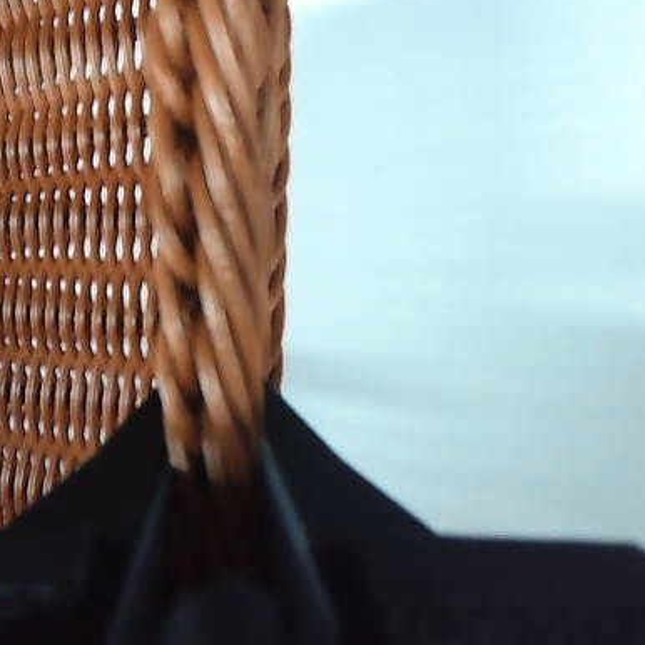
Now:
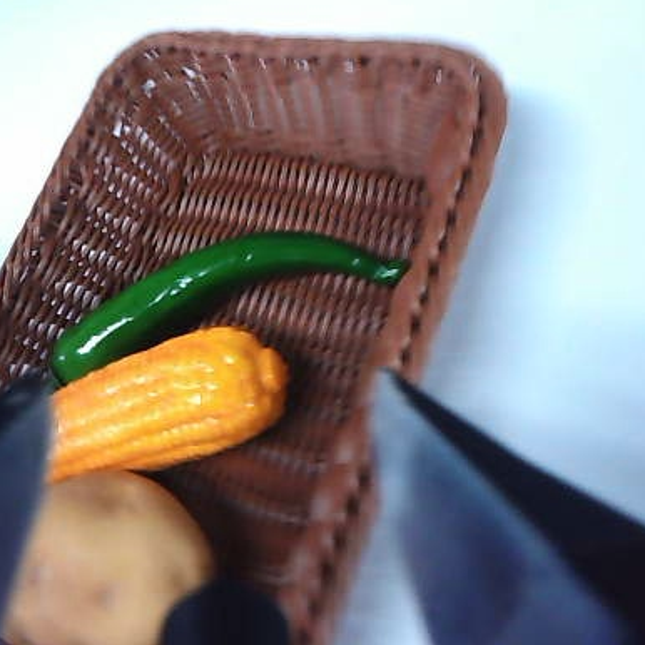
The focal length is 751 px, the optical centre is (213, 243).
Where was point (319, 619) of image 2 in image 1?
on the gripper
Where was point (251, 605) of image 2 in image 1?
on the gripper
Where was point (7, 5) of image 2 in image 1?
out of view
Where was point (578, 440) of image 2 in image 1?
[623, 441]
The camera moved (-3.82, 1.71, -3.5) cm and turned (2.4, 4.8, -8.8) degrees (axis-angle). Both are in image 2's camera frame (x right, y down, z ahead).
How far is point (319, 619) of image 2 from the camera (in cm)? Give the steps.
In image 1: it moves with the camera, so can't triangulate
Depth ≈ 7.4 cm
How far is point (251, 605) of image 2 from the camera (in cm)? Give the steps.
In image 1: it moves with the camera, so can't triangulate
Depth ≈ 9.3 cm
